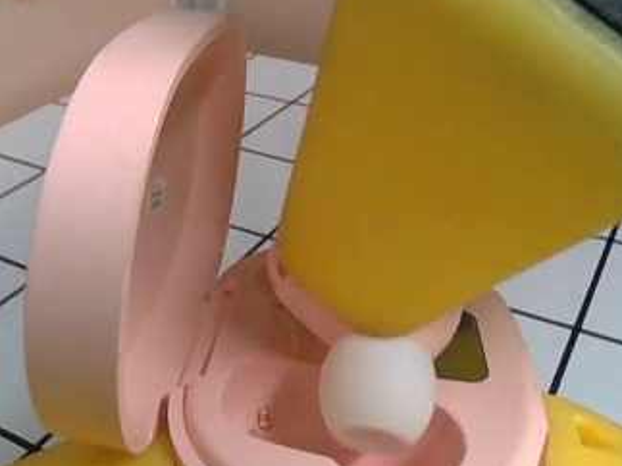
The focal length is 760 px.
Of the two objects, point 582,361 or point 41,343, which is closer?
point 41,343

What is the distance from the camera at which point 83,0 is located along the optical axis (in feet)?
2.388

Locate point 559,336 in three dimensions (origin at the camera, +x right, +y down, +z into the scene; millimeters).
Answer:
(135, 56, 415)

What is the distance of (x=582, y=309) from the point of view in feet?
1.424

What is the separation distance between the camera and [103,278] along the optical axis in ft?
0.196

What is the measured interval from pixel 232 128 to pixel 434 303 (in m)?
0.048

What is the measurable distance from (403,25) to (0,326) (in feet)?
1.382

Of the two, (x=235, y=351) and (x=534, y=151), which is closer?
(x=534, y=151)

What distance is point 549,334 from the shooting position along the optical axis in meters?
0.417

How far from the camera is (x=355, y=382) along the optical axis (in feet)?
0.239

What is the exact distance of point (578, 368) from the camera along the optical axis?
15.47 inches

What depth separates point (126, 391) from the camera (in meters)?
0.072

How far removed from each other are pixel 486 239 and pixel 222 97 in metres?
0.049

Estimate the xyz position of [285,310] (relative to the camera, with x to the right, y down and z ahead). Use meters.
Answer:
(-0.003, 0.010, 0.096)

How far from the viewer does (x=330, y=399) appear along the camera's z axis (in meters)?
0.074

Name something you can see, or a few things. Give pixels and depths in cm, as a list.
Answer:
- tiny pale rounded earbud (376,395): 7.2 cm

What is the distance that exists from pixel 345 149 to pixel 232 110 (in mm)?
43

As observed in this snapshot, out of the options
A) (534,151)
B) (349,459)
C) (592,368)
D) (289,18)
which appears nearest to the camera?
(534,151)
